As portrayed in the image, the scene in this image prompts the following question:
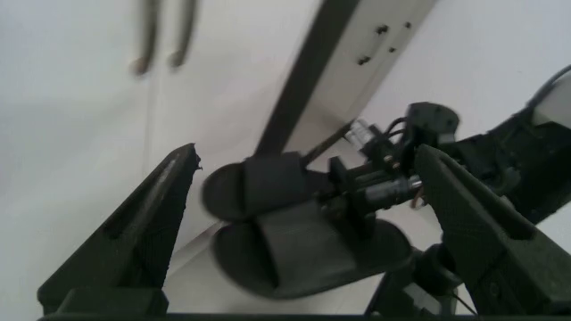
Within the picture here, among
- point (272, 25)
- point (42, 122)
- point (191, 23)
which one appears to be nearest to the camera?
point (42, 122)

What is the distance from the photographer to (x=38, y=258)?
0.30 m

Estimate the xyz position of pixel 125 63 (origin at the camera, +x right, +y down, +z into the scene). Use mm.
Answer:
(-149, -96, 272)

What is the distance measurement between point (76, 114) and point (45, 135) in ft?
0.10

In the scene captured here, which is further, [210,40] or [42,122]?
[210,40]

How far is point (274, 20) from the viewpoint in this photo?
45.0 centimetres

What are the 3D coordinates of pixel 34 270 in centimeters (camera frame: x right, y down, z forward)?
(-26.6, 11.4, 30.7)

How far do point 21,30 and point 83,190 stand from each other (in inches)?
6.56

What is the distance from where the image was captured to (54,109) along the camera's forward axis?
0.24 metres

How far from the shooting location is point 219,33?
1.183ft

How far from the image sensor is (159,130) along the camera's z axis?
0.36m

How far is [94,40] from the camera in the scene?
0.779 ft

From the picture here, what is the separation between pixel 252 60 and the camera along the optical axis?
450mm

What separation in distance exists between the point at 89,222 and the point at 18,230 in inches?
2.88

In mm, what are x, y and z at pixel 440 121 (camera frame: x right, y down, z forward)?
(162, -45, 293)

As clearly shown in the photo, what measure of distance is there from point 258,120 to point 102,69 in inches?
12.98

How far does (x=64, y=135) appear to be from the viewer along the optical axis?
0.26 metres

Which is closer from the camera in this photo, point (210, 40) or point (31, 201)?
point (31, 201)

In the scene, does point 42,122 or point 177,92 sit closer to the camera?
point 42,122

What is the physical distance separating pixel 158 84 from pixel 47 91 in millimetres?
107

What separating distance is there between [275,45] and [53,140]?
34.5 cm

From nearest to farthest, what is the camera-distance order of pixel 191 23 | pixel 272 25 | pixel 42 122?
pixel 42 122 → pixel 191 23 → pixel 272 25

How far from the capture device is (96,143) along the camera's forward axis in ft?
0.95
